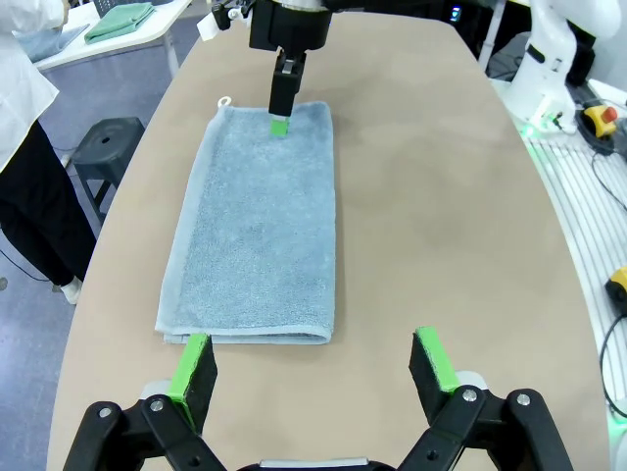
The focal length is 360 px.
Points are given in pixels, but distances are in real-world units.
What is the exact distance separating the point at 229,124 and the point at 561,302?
50.1 cm

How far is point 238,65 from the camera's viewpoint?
592 mm

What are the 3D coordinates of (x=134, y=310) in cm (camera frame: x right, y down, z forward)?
(-18.7, 7.2, 33.7)

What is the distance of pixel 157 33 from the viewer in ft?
2.41

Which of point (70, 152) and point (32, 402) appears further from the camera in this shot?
point (70, 152)

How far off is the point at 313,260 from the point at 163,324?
0.550ft

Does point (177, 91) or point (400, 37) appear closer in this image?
point (177, 91)

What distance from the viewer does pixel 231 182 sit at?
0.43 m

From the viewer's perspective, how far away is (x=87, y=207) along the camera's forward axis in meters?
1.55

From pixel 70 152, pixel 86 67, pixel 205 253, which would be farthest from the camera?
pixel 86 67

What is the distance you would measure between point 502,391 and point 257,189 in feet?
1.15

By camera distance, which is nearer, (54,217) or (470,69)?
(470,69)

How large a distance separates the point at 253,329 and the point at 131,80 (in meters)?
2.56

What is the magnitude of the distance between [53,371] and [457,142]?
5.130 ft

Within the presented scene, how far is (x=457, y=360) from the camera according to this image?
0.31 metres

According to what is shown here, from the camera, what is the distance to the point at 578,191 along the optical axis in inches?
24.43

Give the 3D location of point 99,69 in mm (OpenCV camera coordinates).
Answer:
(-1769, -1430, 2327)

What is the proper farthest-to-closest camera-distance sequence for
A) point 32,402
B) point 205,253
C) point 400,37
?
point 32,402 → point 400,37 → point 205,253

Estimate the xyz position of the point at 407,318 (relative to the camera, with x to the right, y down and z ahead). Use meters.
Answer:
(0.092, 0.075, 0.336)

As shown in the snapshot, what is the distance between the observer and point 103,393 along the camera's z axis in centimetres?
28.7

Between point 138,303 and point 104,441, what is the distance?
30.1 centimetres

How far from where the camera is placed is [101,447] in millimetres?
68

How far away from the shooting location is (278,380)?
11.95 inches
